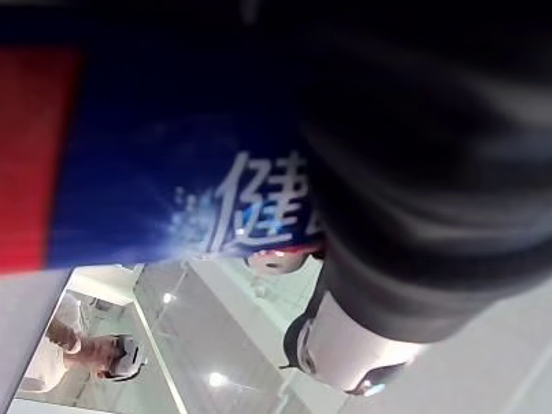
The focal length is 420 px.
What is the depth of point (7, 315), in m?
0.51
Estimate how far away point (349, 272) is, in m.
0.08
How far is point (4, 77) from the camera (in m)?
0.07
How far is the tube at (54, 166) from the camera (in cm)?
7.6
